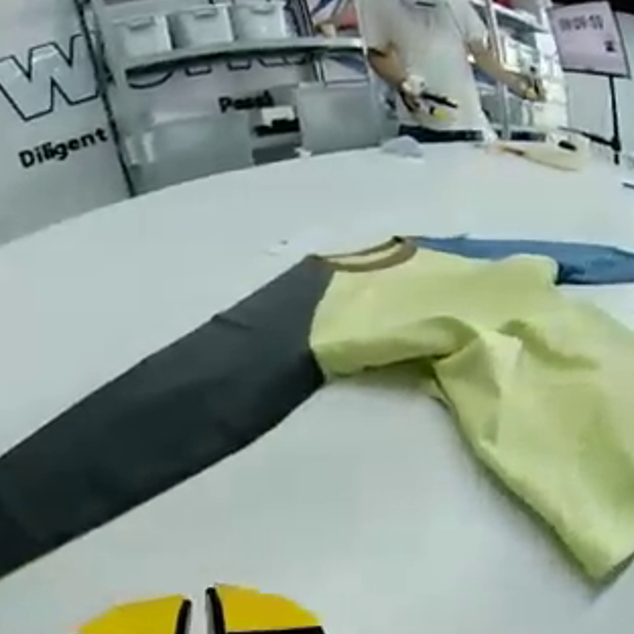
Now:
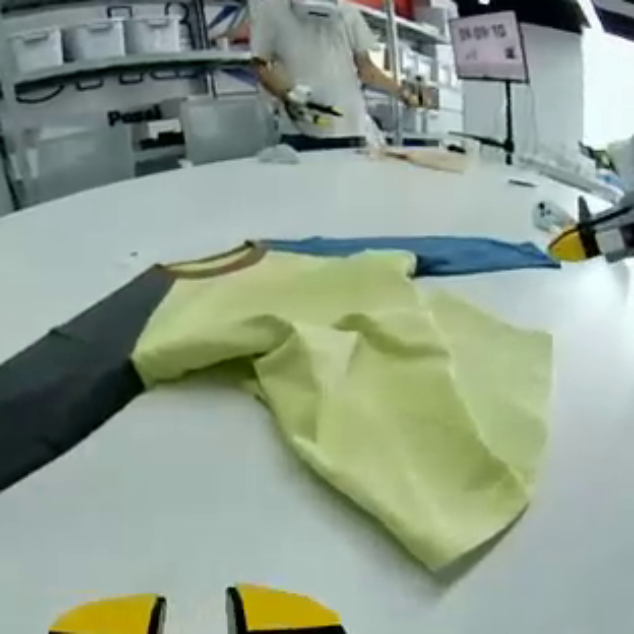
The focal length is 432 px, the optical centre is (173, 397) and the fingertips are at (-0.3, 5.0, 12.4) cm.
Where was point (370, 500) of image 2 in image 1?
[547, 509]
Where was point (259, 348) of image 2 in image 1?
[440, 349]
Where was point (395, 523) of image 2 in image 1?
[566, 531]
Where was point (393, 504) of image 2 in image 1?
[565, 513]
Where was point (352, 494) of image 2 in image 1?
[531, 502]
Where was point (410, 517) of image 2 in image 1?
[578, 527]
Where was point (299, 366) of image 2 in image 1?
[481, 370]
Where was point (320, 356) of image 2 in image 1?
[498, 361]
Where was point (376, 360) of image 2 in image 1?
[536, 368]
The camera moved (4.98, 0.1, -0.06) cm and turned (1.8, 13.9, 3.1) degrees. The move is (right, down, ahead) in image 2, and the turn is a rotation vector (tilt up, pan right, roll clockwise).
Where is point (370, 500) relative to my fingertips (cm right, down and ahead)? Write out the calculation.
Same point in image 1: (547, 509)
Lens distortion: too large to triangulate
Estimated depth ~ 18.0 cm
Right of the camera ~ 9.1 cm
Down from the camera ~ 4.8 cm
From the fingertips = (right, down, depth) - fingertips = (9.1, 4.8, 18.0) - (-0.3, 5.0, 12.4) = (9.4, -0.2, 5.6) cm
If I closed now, would that point be between the fingertips? no
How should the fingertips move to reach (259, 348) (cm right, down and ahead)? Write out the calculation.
Same point in image 1: (440, 349)
Lens distortion: too large to triangulate
Estimated depth ~ 25.5 cm
Right of the camera = (x - centre x) * depth / focal length = (259 - 173) * 25.5 / 432 = 5.1 cm
Down from the camera = (y - centre y) * depth / focal length = (348 - 397) * 25.5 / 432 = -2.9 cm
From the fingertips = (right, down, depth) - fingertips = (5.1, -2.9, 25.5) - (-0.3, 5.0, 12.4) = (5.4, -7.9, 13.1) cm
If I closed now, would that point be between the fingertips? no
